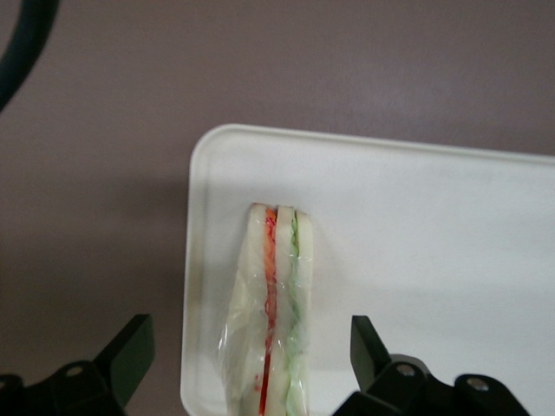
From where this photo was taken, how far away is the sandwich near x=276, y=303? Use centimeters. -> 24 cm
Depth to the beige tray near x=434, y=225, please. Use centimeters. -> 27 cm
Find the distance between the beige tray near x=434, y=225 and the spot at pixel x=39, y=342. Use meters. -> 0.36 m
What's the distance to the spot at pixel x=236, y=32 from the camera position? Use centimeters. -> 25 cm
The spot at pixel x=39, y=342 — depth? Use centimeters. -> 30 cm
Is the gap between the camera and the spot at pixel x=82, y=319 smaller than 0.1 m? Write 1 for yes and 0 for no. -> 0
